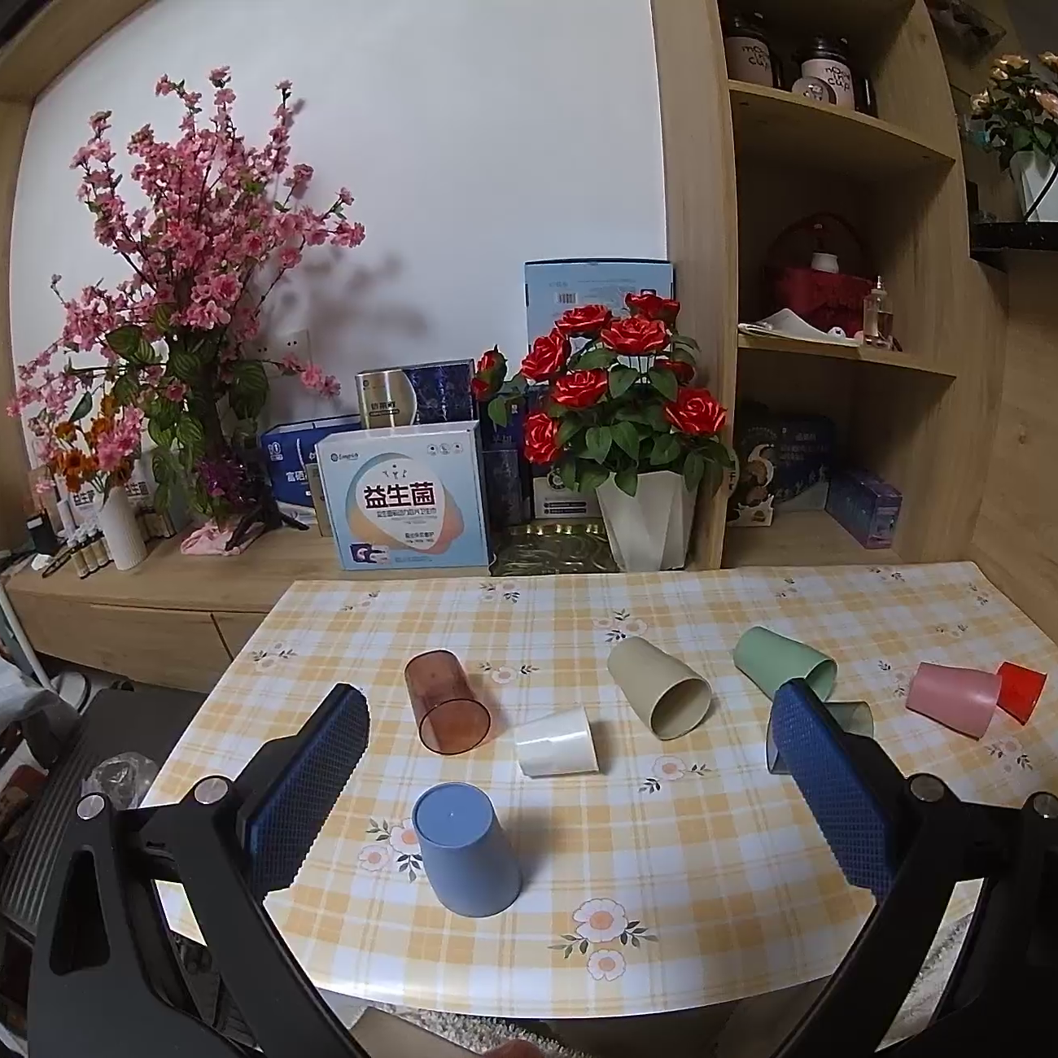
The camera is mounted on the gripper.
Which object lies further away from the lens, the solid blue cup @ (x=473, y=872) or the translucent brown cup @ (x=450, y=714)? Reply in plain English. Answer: The translucent brown cup is the more distant one.
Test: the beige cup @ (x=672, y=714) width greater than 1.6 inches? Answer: Yes.
